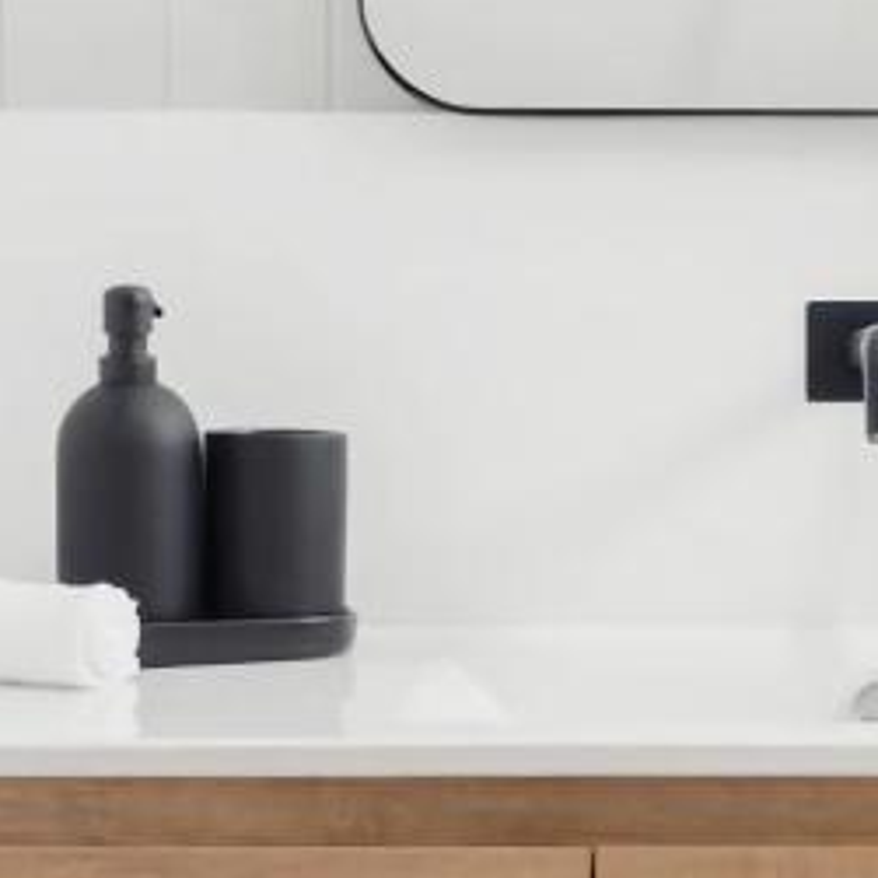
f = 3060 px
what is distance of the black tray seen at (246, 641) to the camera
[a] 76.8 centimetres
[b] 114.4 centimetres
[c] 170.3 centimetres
[c]
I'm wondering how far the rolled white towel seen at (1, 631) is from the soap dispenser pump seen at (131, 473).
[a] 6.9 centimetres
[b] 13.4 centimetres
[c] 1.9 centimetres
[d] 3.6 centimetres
[b]
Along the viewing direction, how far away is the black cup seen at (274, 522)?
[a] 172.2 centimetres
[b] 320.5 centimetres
[a]
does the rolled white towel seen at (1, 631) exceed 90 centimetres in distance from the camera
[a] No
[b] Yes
[b]
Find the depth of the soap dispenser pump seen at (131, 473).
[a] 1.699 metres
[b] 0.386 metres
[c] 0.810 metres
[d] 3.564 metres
[a]
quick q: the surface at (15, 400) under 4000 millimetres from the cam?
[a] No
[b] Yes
[b]
